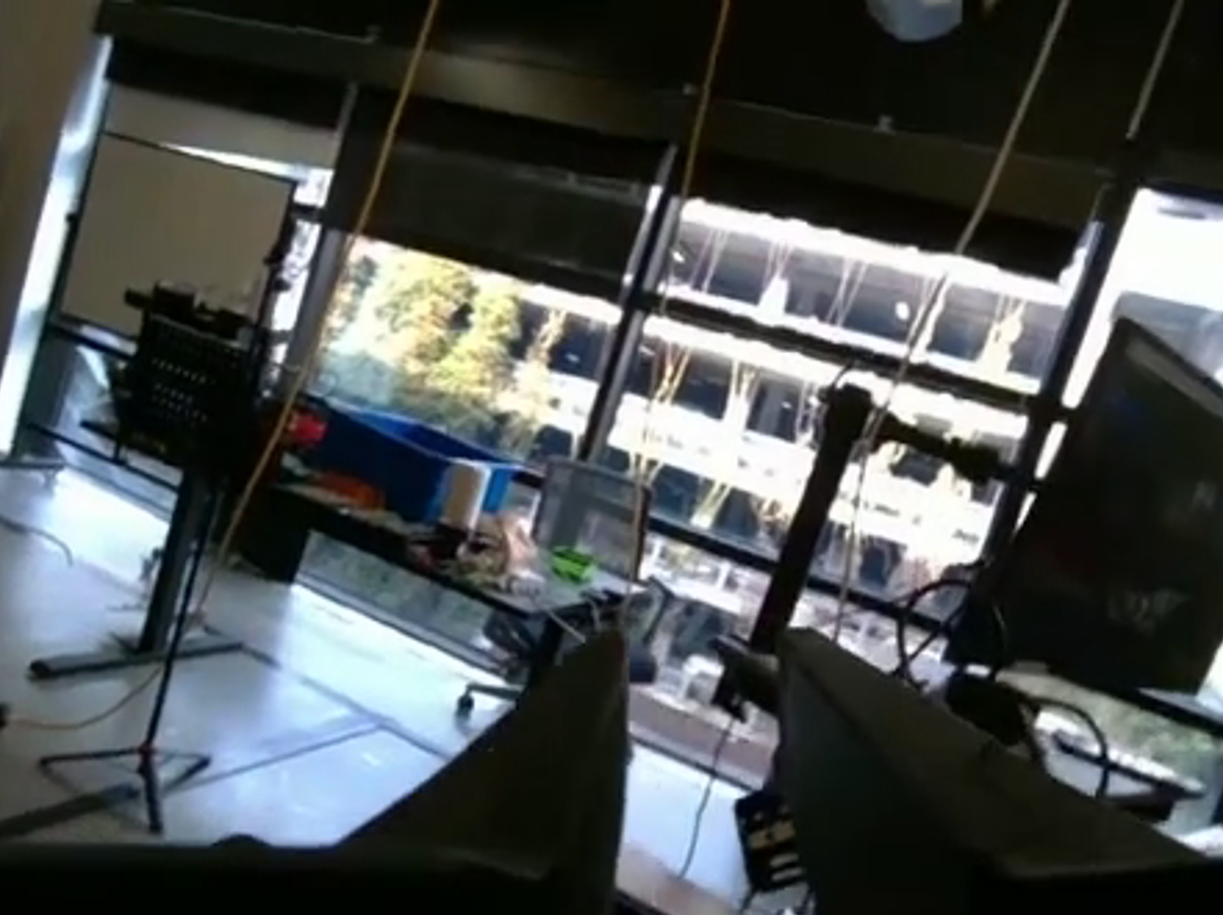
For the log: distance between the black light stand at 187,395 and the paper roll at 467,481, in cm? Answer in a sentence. The distance of the black light stand at 187,395 from the paper roll at 467,481 is about 80.5 centimetres.
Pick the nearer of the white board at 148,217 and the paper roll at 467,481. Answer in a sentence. In this photo, of the white board at 148,217 and the paper roll at 467,481, the one closer to the camera is the paper roll.
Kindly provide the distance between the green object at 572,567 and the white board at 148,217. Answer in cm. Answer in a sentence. As the crow flies, the green object at 572,567 to the white board at 148,217 is 320.6 centimetres.
